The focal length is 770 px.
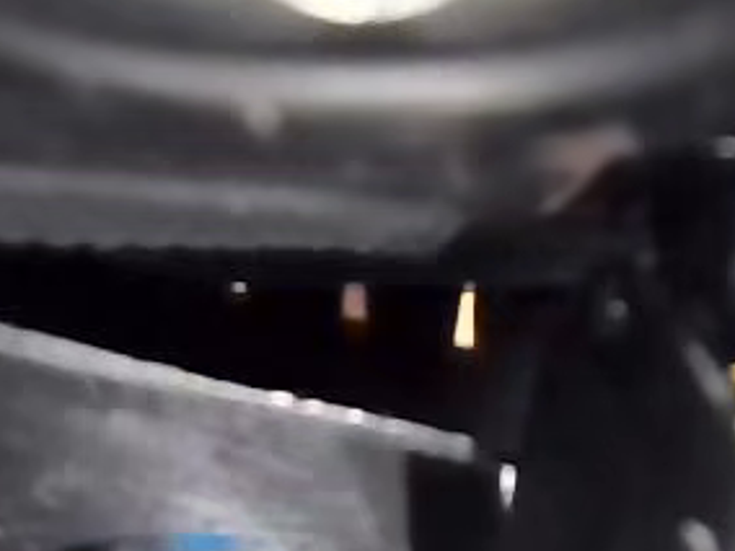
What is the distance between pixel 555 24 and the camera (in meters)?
0.048

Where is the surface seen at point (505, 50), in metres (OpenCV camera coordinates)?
(0.008, -0.013, 0.049)

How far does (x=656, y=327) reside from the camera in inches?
1.79

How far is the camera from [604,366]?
0.165 feet

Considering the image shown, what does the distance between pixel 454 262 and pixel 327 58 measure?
1.9 cm

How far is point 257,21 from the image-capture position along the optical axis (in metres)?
0.049

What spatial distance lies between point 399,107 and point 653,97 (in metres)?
0.015

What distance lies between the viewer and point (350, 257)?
63mm

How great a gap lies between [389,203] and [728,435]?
0.026m

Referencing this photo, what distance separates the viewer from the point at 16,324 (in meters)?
0.073

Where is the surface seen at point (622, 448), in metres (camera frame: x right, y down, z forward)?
(0.015, 0.011, 0.046)

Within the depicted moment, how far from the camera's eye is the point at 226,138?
0.052m

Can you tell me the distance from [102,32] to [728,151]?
3.9 centimetres

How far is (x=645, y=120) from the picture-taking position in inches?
2.01

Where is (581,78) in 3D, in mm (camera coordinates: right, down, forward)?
(13, -11, 50)

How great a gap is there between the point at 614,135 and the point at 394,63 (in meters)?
0.015

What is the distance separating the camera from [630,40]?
1.91 inches
